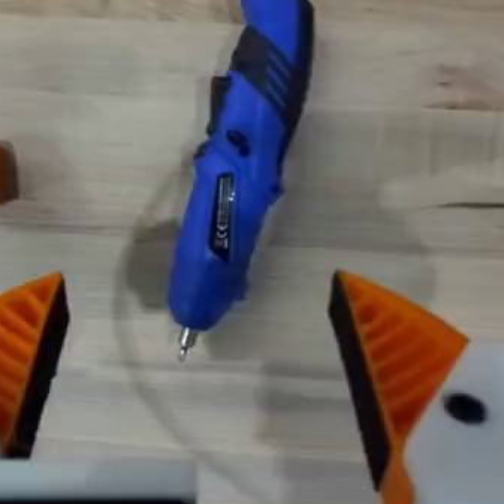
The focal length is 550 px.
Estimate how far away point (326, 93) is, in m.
0.341
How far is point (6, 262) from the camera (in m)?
0.368
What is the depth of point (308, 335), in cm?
36.3
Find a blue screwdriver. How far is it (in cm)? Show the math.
Pixel: (259, 93)
Endpoints: (195, 168), (281, 188)
Span in the image = sqrt((281 - 195)**2 + (188 - 168)**2) = 88 px
Physical span ~ 5.2 cm
Depth = focal length * physical span / span in the image = 550 * 5.2 / 88 = 32.5 cm
